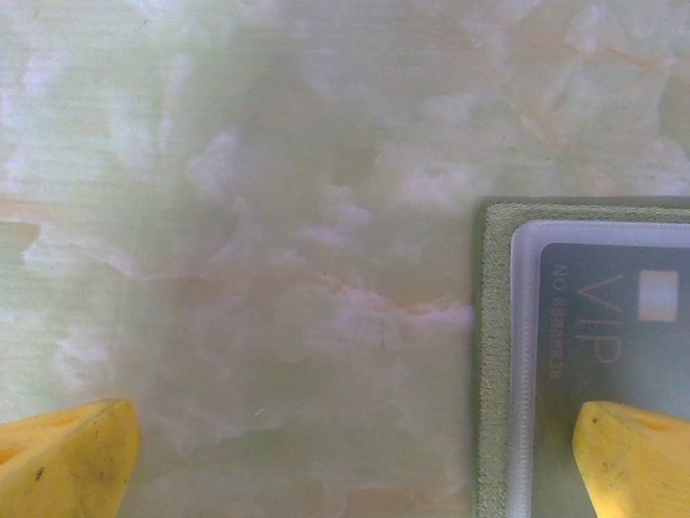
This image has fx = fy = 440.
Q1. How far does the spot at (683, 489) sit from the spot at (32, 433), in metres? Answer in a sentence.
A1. The 3D distance between the spot at (32, 433) and the spot at (683, 489) comes to 0.104 m.

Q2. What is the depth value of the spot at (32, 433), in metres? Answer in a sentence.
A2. Measured from the camera, the spot at (32, 433) is 0.075 m away.

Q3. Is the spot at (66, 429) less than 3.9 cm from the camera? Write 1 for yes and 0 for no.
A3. 0

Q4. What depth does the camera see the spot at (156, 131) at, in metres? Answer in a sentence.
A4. The depth of the spot at (156, 131) is 0.099 m.

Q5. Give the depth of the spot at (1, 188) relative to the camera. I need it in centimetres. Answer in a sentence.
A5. In camera coordinates, the spot at (1, 188) has a depth of 9.8 cm.

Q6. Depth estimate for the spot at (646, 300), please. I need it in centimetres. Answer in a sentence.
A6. The distance from the camera to the spot at (646, 300) is 9.8 cm.

